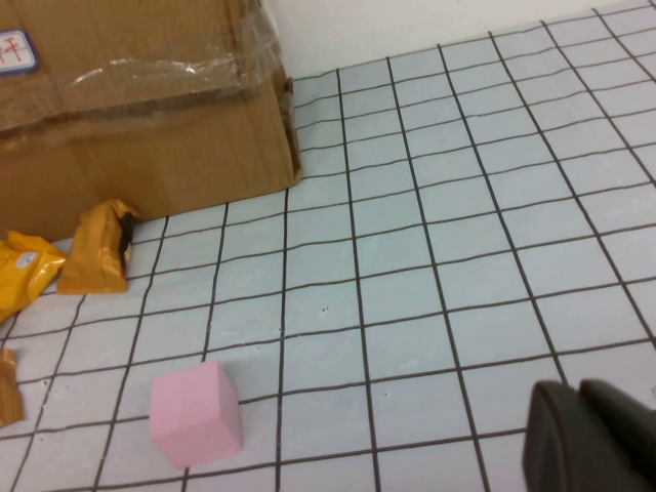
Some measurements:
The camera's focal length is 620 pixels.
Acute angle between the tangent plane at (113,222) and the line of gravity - 11°
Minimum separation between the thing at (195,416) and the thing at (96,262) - 12.3 cm
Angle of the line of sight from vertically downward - 48°
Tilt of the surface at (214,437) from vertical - 2°
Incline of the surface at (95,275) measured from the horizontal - 88°
